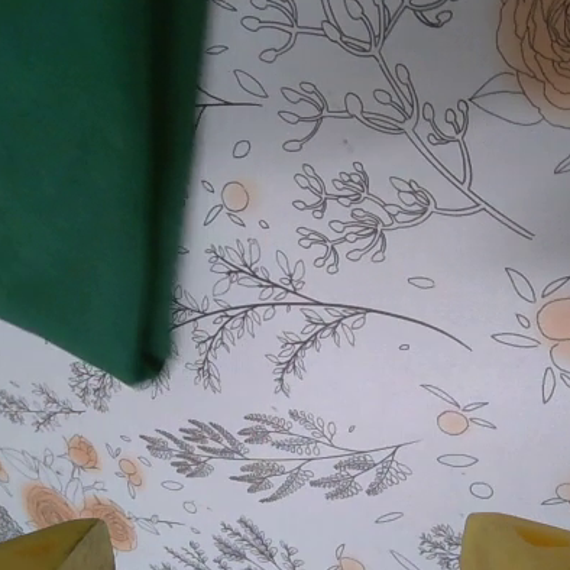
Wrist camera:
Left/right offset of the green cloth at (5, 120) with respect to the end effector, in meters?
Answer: 0.090 meters to the left
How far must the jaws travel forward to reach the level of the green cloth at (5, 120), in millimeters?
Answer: 125 millimeters
